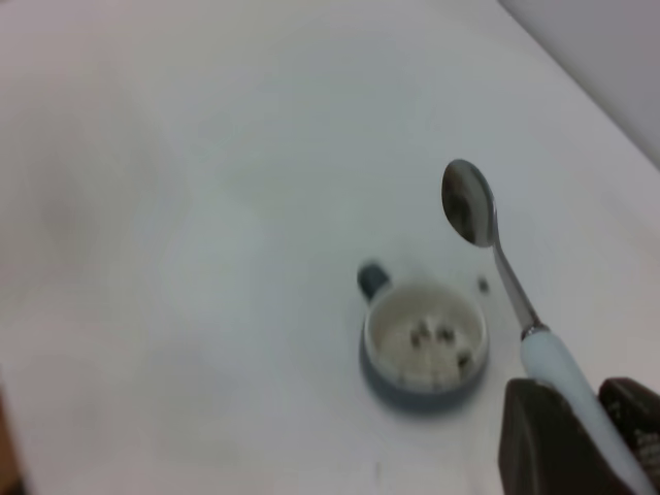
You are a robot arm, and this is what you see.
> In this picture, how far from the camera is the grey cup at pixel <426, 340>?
The distance between the lens and the grey cup at pixel <426, 340> is 40.8 centimeters.
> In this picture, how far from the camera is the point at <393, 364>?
The distance between the lens and the point at <393, 364> is 40.0 centimeters.
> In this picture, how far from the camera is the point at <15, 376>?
The distance between the lens and the point at <15, 376> is 52.3 centimeters.
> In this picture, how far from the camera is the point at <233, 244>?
The distance between the lens and the point at <233, 244> is 55.0 centimeters.
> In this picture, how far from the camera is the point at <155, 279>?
The distance between the lens and the point at <155, 279> is 54.5 centimeters.
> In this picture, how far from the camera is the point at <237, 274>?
The distance between the lens and the point at <237, 274> is 53.7 centimeters.
